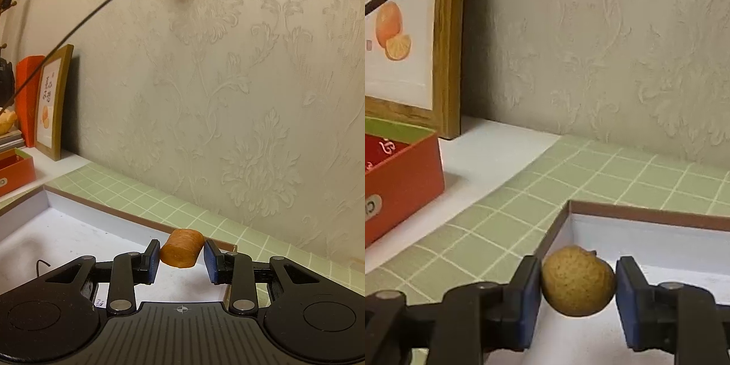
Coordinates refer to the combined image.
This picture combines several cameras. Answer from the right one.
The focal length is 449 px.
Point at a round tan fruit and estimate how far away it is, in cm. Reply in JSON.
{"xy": [580, 281], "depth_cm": 13.3}
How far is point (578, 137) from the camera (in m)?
0.50
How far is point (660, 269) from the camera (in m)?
0.30
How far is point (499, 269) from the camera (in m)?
0.30
